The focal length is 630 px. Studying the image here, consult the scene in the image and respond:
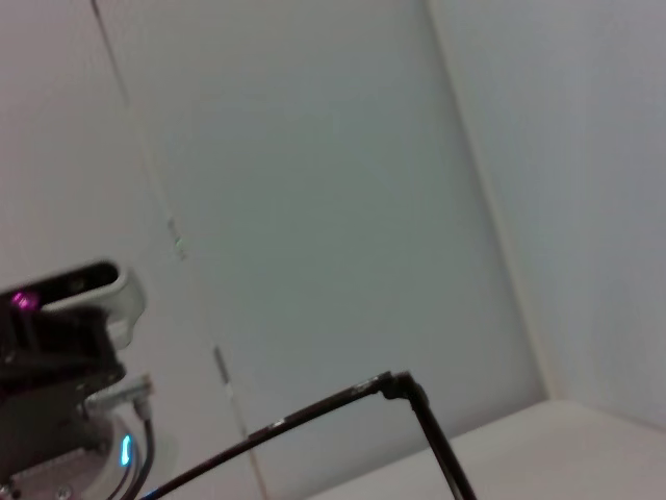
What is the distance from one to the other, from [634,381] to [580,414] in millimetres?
110

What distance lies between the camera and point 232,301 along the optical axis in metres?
0.707

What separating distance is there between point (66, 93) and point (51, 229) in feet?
0.463

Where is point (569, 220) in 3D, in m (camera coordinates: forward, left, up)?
(0.643, -0.233, 0.032)

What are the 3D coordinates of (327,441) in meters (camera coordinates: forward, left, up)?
(0.743, 0.015, -0.223)

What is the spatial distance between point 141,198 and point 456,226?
1.202 ft

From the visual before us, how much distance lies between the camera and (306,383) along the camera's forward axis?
73.3 cm

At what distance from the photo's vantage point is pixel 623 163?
1.812ft

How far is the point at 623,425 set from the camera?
26.38 inches

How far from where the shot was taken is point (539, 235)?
2.298ft

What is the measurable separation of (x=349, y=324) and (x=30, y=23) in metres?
0.464

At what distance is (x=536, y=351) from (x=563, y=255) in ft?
0.553

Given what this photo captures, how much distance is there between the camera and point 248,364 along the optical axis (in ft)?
2.346

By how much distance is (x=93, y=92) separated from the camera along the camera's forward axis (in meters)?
0.661

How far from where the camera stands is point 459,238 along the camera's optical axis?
76.8 cm

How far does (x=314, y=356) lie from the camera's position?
73.4cm

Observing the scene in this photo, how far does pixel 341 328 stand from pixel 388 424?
0.131 meters

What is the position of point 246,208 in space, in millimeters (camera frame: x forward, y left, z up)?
(705, 105, 48)
